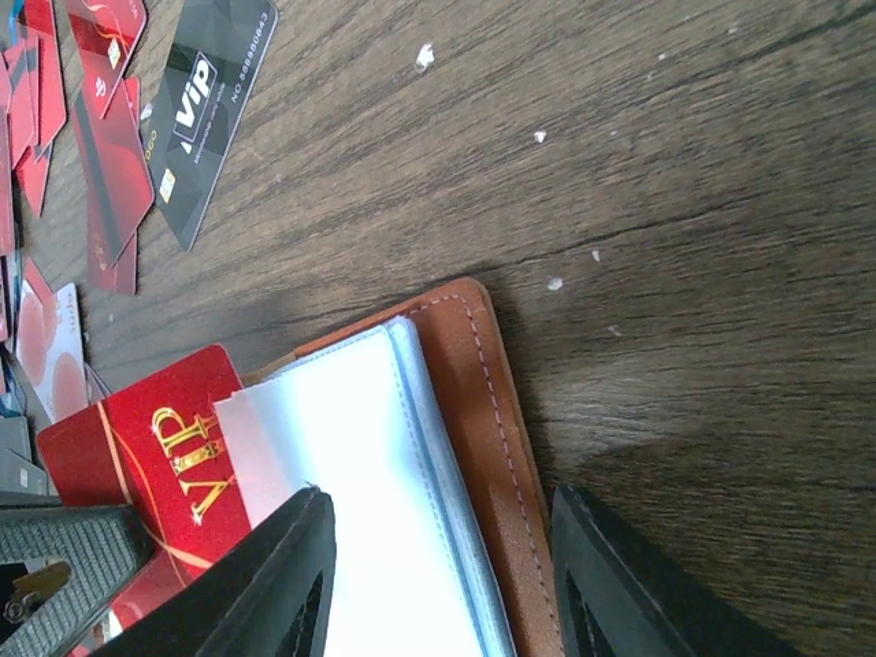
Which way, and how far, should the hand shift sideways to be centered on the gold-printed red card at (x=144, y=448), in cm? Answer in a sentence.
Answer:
To line the gripper up with the gold-printed red card at (x=144, y=448), it needs to move 7cm left.
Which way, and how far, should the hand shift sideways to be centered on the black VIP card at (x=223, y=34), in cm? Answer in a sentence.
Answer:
To line the gripper up with the black VIP card at (x=223, y=34), it needs to move 7cm left.
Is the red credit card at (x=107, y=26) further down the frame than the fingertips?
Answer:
No.
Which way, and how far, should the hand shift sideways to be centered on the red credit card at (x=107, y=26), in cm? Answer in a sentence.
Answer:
To line the gripper up with the red credit card at (x=107, y=26), it needs to move 14cm left.
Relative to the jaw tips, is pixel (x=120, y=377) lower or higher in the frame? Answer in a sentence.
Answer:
Pixel (x=120, y=377) is higher in the frame.
